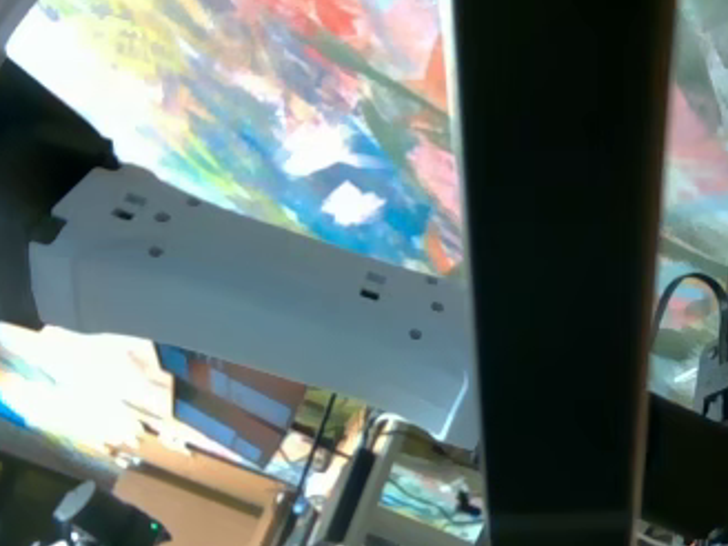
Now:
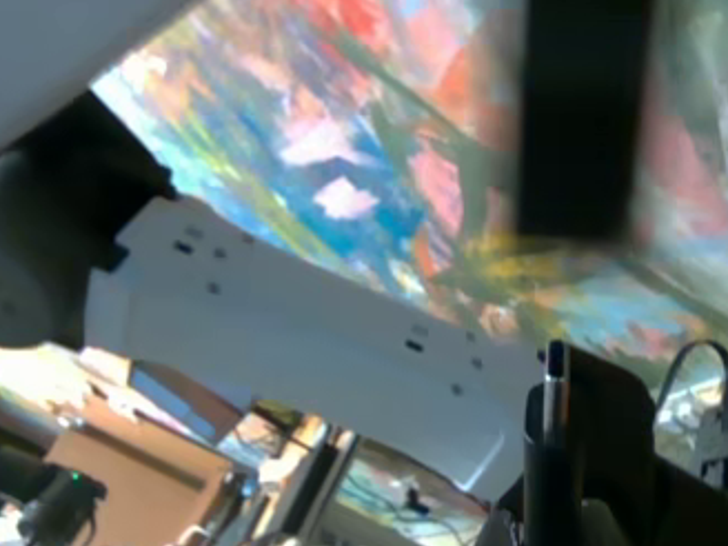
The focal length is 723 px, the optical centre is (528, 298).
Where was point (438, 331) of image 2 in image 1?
[396, 279]
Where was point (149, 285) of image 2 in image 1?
[91, 254]
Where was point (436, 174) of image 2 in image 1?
[435, 166]
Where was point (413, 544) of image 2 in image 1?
[468, 545]
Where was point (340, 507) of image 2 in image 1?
[394, 516]
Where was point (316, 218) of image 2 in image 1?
[327, 227]
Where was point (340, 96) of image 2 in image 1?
[331, 99]
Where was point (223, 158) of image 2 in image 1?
[230, 179]
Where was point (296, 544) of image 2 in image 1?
out of view
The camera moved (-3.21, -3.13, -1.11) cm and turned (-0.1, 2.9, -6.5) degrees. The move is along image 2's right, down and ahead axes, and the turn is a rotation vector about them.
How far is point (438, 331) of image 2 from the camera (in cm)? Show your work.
Match in image 1: (396, 279)
Lens distortion: small
With the camera's turn undone = (396, 279) rotated by (0.1, -2.9, 6.5) degrees = (361, 260)
Parallax in x = 361 − 438 = -77 px
Pixels from centre = 361 − 528 = -167 px
Depth = (focal length × move right − pixels from centre × move ahead) ÷ parallax = (723 × (-3.21) − (-167) × (-1.11)) ÷ (-77) = (-2320.83 − 185.37) ÷ (-77) = -2506.2 ÷ (-77) = 32.5 cm
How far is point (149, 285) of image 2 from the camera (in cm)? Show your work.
Match in image 1: (91, 254)
Lens distortion: small
With the camera's turn undone = (91, 254) rotated by (0.1, -2.9, 6.5) degrees = (48, 198)
Parallax in x = 48 − 149 = -101 px
Pixels from centre = 48 − 528 = -480 px
Depth = (focal length × move right − pixels from centre × move ahead) ÷ parallax = (723 × (-3.21) − (-480) × (-1.11)) ÷ (-101) = (-2320.83 − 532.8) ÷ (-101) = -2853.63 ÷ (-101) = 28.3 cm
